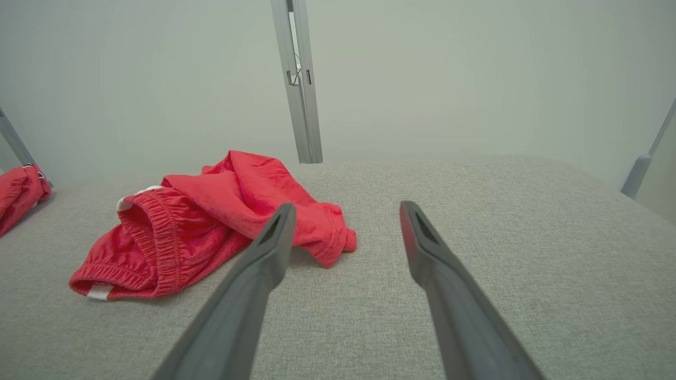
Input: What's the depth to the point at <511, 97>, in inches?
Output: 26.3
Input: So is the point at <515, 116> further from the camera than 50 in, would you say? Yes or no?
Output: No.
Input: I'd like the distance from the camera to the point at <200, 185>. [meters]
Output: 0.261
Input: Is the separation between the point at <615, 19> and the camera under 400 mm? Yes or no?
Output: No.
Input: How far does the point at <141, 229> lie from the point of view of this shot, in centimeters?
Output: 25.4
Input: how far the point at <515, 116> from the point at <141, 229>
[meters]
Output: 0.837
